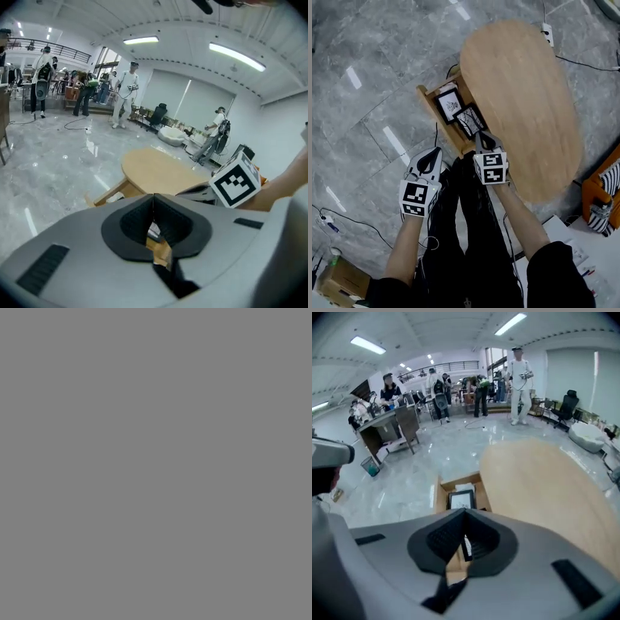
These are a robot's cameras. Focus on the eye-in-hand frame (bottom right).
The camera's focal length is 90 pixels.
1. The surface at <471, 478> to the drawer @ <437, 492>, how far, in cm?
Straight line: 15.5 cm.
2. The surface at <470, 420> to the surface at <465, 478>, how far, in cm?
Straight line: 240.4 cm.
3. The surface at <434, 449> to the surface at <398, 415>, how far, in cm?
Straight line: 74.6 cm.
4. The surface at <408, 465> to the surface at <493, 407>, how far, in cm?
Straight line: 334.1 cm.
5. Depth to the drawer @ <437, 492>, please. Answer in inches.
Roughly 13.6 in.
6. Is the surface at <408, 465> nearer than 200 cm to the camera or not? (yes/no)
Yes
